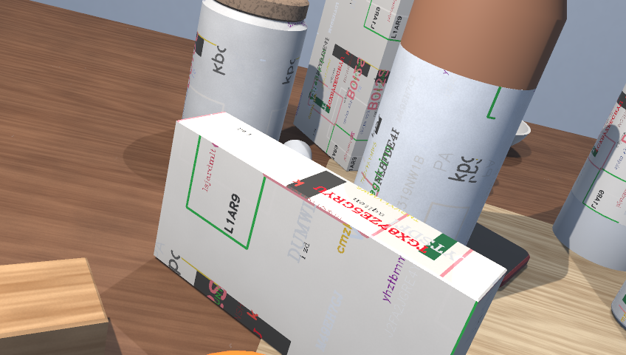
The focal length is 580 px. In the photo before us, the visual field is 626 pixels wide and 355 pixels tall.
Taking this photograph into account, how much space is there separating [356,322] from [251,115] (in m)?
0.234

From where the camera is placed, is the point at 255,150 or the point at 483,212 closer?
the point at 255,150

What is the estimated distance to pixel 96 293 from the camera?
0.242m

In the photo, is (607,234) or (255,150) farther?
(607,234)

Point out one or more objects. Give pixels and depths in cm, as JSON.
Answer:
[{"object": "box", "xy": [312, 251], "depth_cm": 27.0}]

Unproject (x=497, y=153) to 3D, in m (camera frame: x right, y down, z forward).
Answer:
(0.097, -0.013, 0.306)

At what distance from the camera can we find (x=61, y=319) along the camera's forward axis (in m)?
0.225

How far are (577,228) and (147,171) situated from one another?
35.4 cm

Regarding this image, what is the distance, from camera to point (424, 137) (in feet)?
0.979

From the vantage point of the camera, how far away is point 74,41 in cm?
64.5

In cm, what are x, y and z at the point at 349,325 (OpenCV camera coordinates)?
(1.7, 6.7, 26.7)

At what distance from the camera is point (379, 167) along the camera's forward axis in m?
0.320

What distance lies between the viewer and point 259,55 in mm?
434

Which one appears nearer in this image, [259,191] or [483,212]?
[259,191]

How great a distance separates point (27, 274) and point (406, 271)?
0.157 metres

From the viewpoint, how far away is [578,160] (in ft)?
2.426

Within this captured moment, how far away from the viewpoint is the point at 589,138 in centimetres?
85.3

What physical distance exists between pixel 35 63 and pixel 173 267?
334mm
